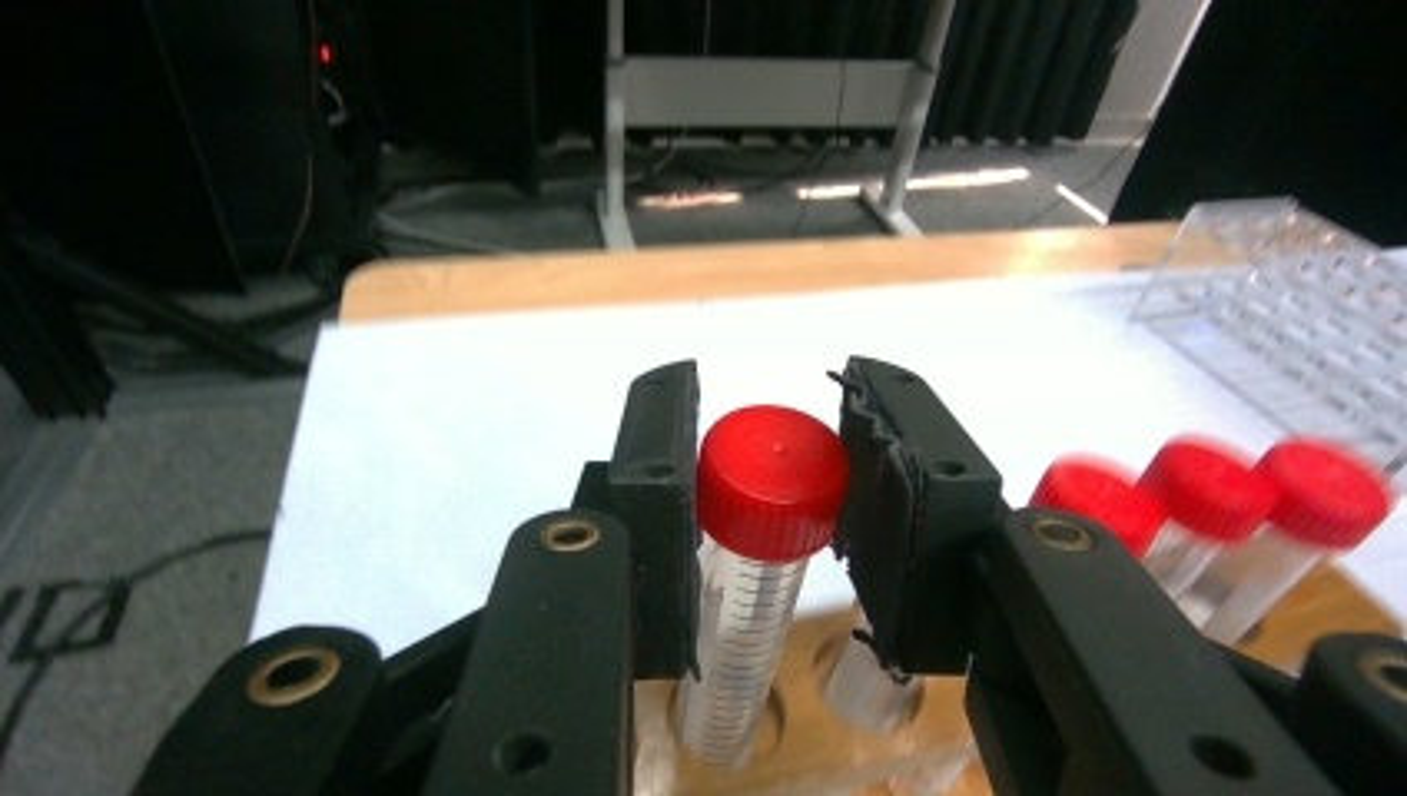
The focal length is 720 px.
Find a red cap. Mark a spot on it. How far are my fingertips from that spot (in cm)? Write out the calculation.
Where the fingertips would meet: at (765, 447), depth ≈ 11.4 cm
Red cap: at (774, 465), depth ≈ 9.2 cm
Forward = object depth - fingertip depth = 9.2 - 11.4 = -2.2 cm
Right of the fingertips ≈ -0.1 cm
Down from the fingertips ≈ 0.1 cm
Distance = √(forward² + right² + down²) = √((-2.2)² + (-0.1)² + 0.1²) = 2.2 cm
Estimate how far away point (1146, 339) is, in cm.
42.1
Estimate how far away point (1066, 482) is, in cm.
13.1
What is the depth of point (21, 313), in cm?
102.2
